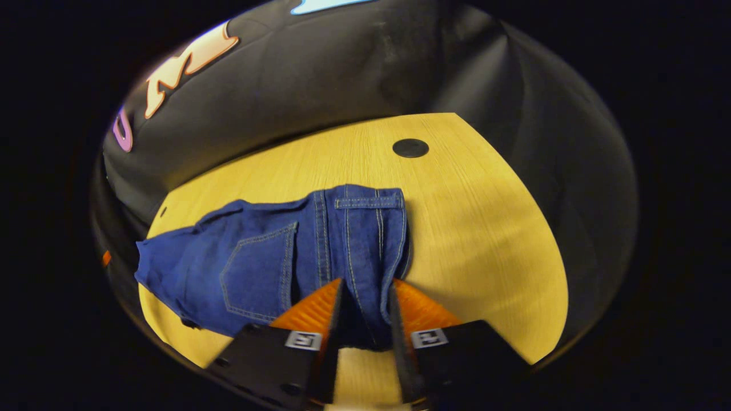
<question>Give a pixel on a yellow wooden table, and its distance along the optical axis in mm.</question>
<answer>(485, 228), 171 millimeters</answer>
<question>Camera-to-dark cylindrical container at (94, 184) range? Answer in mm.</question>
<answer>There isn't a dark cylindrical container in this view.</answer>
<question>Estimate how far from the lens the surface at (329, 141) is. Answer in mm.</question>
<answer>332 millimeters.</answer>
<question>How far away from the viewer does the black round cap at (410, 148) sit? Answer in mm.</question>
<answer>275 millimeters.</answer>
